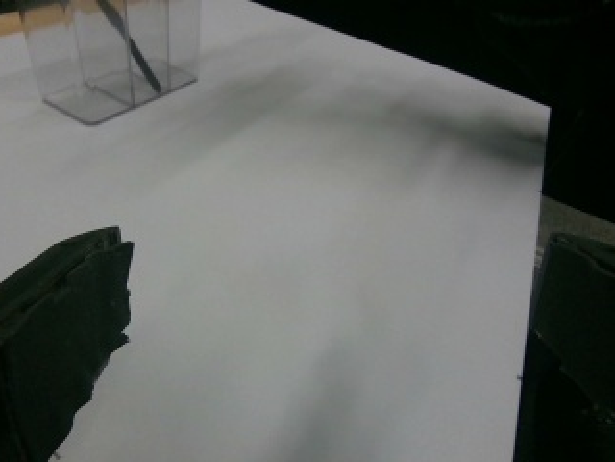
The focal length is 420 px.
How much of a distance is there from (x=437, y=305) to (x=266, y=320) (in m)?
0.102

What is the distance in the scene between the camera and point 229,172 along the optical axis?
0.300 metres

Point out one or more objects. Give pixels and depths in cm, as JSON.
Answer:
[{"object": "organizer", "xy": [114, 52], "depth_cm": 29.6}]

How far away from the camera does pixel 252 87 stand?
1.315ft

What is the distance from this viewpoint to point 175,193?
27.2 centimetres

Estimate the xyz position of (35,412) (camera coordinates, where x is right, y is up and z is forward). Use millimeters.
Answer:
(-41, -27, 60)

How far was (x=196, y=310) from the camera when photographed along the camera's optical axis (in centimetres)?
21.2

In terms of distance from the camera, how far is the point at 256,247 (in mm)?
252

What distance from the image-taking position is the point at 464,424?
19.7 cm

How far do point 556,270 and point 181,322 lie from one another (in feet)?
0.554

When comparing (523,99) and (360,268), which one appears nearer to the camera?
(360,268)

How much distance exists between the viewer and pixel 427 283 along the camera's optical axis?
0.258m

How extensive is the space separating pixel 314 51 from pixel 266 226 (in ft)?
1.022

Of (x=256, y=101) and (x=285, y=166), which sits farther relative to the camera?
(x=256, y=101)

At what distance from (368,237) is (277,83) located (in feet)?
0.715

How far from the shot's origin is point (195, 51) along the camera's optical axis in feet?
1.213

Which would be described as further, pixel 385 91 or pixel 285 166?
pixel 385 91

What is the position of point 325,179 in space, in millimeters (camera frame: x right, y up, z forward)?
(13, 38, 315)
